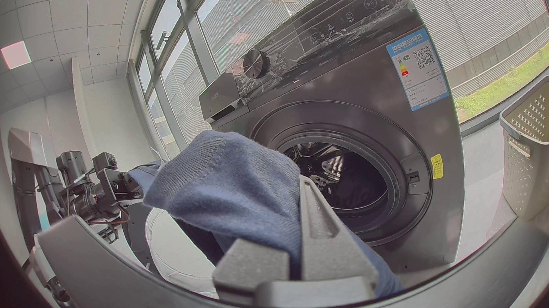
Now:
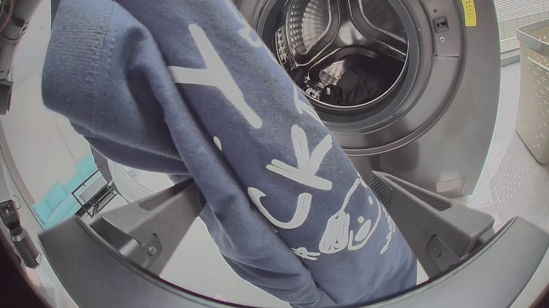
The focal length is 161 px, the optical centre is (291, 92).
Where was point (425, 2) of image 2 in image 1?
[403, 163]
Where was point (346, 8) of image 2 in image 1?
hidden
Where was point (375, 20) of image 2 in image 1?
hidden
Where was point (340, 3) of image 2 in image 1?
hidden
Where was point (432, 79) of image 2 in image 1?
[406, 206]
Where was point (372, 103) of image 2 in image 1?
[364, 208]
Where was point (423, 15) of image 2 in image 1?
[400, 172]
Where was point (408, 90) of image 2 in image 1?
[388, 212]
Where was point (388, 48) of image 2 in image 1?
hidden
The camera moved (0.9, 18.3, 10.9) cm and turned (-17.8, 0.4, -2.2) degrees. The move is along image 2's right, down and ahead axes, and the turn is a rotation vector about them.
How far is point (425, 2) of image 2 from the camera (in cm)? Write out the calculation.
In image 1: (403, 163)
Lens distortion: too large to triangulate
Depth by eye ≈ 16.5 cm
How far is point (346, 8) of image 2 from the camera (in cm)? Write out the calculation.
In image 1: hidden, so can't triangulate
Depth by eye ≈ 46.0 cm
